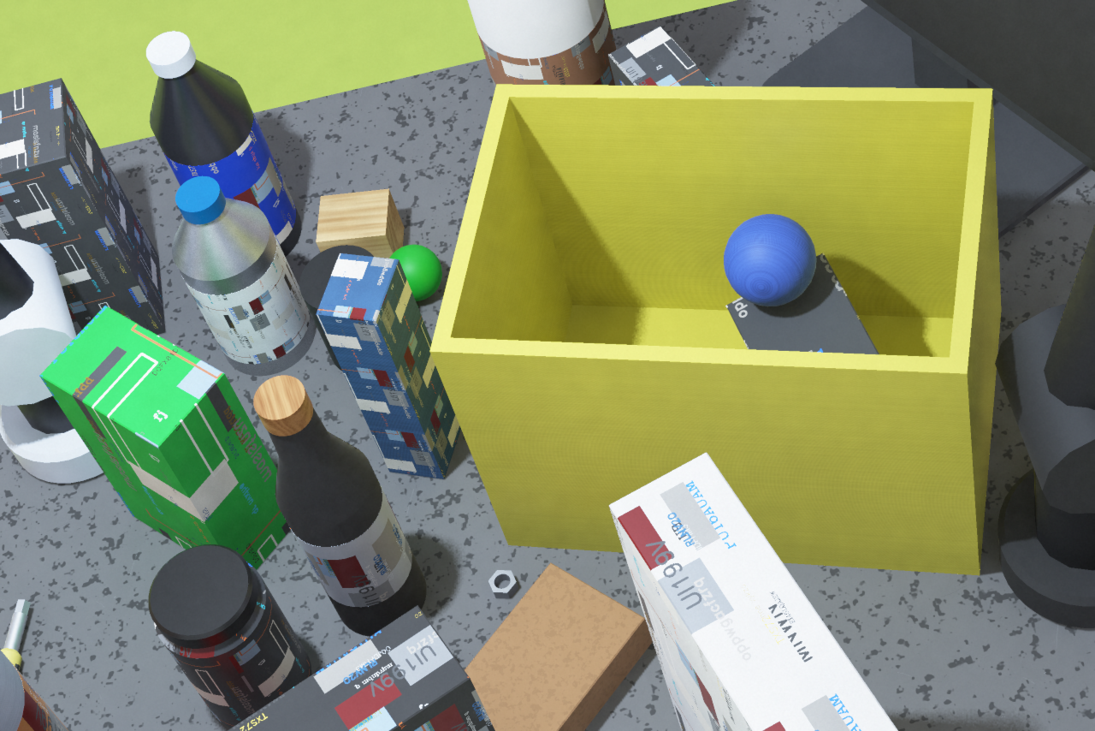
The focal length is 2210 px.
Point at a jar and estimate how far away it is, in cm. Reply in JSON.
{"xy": [226, 631], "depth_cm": 128.8}
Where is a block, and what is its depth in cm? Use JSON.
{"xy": [360, 222], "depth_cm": 154.9}
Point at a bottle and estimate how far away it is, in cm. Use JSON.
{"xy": [216, 134], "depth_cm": 148.8}
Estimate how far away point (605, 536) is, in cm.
139.5
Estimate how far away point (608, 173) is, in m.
1.396
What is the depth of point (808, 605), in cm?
103.4
